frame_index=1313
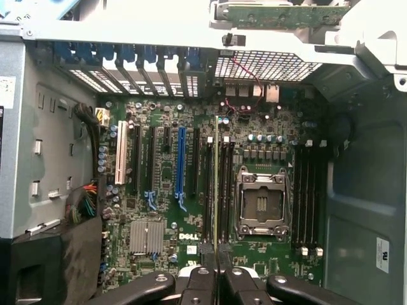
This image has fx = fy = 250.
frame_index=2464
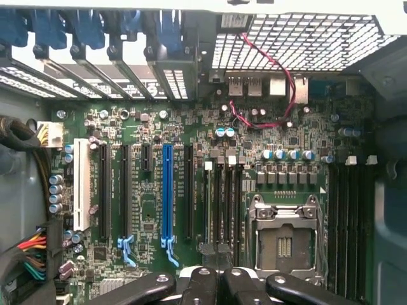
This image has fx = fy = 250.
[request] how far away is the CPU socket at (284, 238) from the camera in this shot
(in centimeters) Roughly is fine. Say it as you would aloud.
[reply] twenty-five centimetres
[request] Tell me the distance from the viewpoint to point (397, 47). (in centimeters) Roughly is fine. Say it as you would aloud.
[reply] sixteen centimetres
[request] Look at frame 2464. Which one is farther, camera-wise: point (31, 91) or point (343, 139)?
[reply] point (343, 139)
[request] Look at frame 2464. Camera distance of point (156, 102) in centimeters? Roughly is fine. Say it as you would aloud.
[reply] twenty-five centimetres
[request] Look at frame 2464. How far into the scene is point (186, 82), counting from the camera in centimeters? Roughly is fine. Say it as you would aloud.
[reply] eighteen centimetres
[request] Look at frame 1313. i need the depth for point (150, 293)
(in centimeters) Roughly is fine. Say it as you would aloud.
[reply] nine centimetres
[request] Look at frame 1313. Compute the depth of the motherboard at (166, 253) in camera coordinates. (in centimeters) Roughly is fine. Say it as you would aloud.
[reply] thirty-five centimetres
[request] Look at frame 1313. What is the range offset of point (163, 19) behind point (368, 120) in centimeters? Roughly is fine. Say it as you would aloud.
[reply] ten centimetres
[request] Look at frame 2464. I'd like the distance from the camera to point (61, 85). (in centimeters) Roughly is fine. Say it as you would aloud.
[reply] twenty centimetres
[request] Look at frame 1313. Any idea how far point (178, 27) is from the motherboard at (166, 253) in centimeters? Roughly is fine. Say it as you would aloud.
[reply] twenty-eight centimetres
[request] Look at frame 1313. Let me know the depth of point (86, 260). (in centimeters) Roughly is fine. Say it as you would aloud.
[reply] twenty-eight centimetres
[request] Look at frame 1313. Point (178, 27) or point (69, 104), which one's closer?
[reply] point (178, 27)
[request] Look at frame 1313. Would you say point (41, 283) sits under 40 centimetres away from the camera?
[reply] yes
